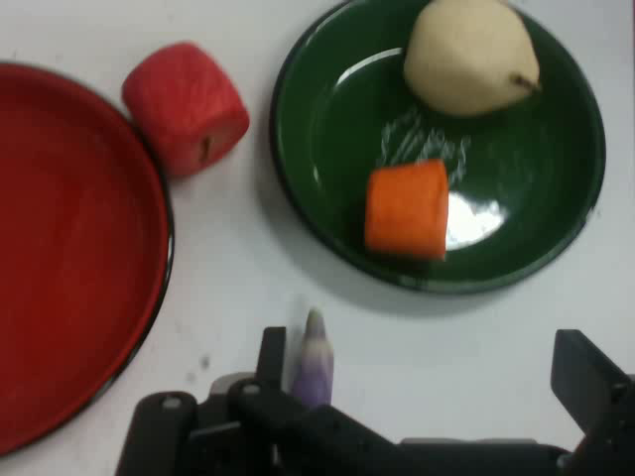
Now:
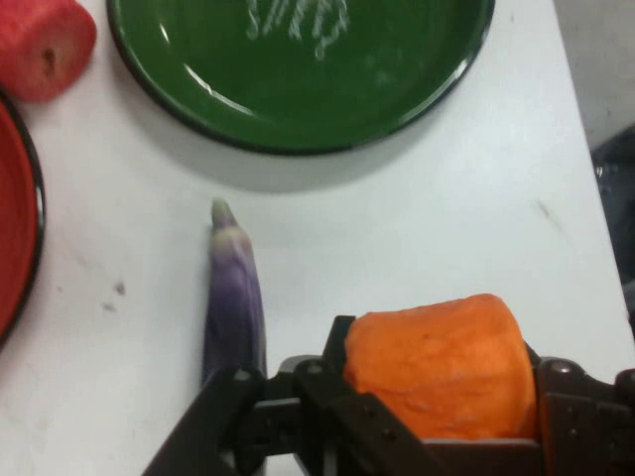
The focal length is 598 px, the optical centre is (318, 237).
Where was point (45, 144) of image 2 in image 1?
[175, 210]
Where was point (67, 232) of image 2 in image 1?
[176, 295]
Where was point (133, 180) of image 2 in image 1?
[244, 264]
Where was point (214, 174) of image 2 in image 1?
[316, 276]
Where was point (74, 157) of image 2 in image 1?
[199, 229]
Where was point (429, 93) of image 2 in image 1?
[524, 260]
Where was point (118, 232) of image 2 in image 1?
[220, 307]
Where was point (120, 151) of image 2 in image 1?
[239, 234]
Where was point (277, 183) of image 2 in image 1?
[369, 300]
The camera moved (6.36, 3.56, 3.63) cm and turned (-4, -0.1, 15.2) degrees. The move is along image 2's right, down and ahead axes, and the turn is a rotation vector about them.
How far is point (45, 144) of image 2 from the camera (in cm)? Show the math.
Match in image 1: (175, 210)
Lens distortion: small
With the camera's turn undone = (175, 210) rotated by (4, 0.1, -15.2) degrees = (168, 207)
Disparity in x = 168 - 45 = 123 px
Pixels from centre = 168 - 318 = -150 px
Depth = (focal length * move right - pixels from centre * move ahead) / disparity = (598 * 6.36 - (-150) * 3.63) / 123 = (3803.28 - (-544.5)) / 123 = 4347.78 / 123 = 35.3 cm
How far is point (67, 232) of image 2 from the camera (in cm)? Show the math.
Match in image 1: (176, 295)
Lens distortion: small
With the camera's turn undone = (176, 295) rotated by (4, 0.1, -15.2) degrees = (193, 288)
Disparity in x = 193 - 67 = 126 px
Pixels from centre = 193 - 318 = -125 px
Depth = (focal length * move right - pixels from centre * move ahead) / disparity = (598 * 6.36 - (-125) * 3.63) / 126 = (3803.28 - (-453.75)) / 126 = 4257.03 / 126 = 33.8 cm
